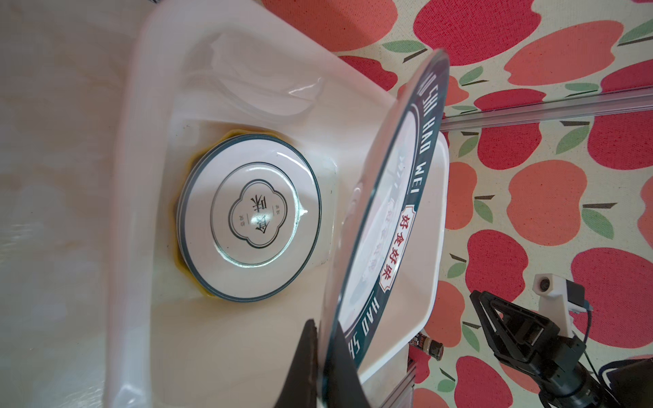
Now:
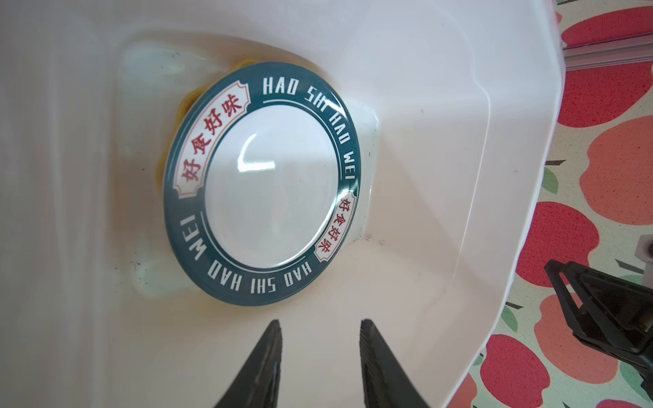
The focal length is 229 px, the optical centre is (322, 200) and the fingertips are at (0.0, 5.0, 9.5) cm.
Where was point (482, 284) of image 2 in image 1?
[415, 290]
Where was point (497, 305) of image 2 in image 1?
[425, 305]
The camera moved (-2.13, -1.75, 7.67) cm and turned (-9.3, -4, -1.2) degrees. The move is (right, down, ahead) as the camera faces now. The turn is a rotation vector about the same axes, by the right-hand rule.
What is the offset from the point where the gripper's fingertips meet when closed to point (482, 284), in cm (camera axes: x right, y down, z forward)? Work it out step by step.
Same point in image 1: (415, 290)
Lens distortion: small
Corrected for the turn = (415, 290) rotated by (9.3, 4, 1.2) degrees = (427, 253)
Shift in x = 427 − 482 = -55 px
Pixels from centre = 427 − 322 = 105 px
Depth = (focal length × move right − pixels from centre × move ahead) ÷ shift = (229 × (-2.13) − 105 × 7.67) ÷ (-55) = (-487.77 − 805.35) ÷ (-55) = -1293.12 ÷ (-55) = 23.5 cm
Right of the camera ≈ 16.5 cm
Down from the camera ≈ 8.2 cm
From the fingertips = (right, down, depth) − fingertips = (16.5, 8.2, 23.5) − (0.0, 5.0, 9.5) = (16.5, 3.2, 14.0) cm
Between the fingers? no
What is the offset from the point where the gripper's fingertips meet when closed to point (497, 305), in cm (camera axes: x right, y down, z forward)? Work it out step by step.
Same point in image 1: (425, 305)
Lens distortion: small
Corrected for the turn = (425, 305) rotated by (9.3, 4, 1.2) degrees = (436, 268)
Shift in x = 436 − 497 = -61 px
Pixels from centre = 436 − 322 = 114 px
Depth = (focal length × move right − pixels from centre × move ahead) ÷ shift = (229 × (-2.13) − 114 × 7.67) ÷ (-61) = (-487.77 − 874.38) ÷ (-61) = -1362.15 ÷ (-61) = 22.3 cm
Right of the camera ≈ 17.1 cm
Down from the camera ≈ 9.6 cm
From the fingertips = (right, down, depth) − fingertips = (17.1, 9.6, 22.3) − (0.0, 5.0, 9.5) = (17.1, 4.6, 12.8) cm
Between the fingers? no
